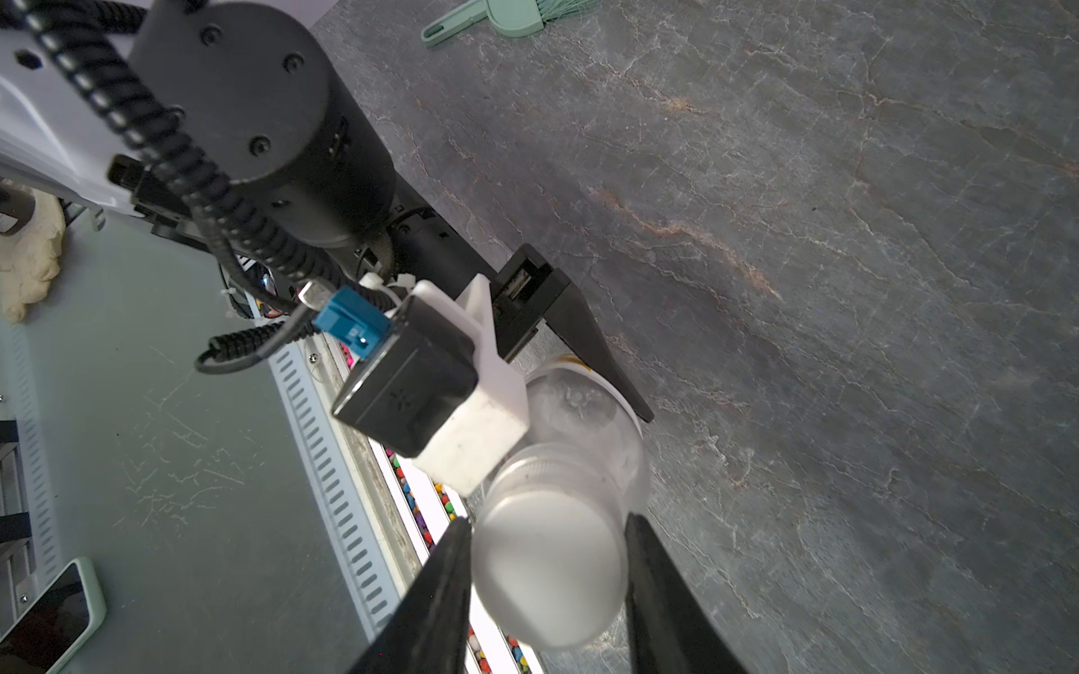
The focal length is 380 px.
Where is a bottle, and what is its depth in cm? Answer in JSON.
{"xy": [571, 481], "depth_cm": 9.0}
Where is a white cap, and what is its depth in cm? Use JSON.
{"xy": [548, 541], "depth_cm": 8.6}
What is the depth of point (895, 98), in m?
0.30
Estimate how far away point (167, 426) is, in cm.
42.6
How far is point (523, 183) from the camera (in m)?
0.37
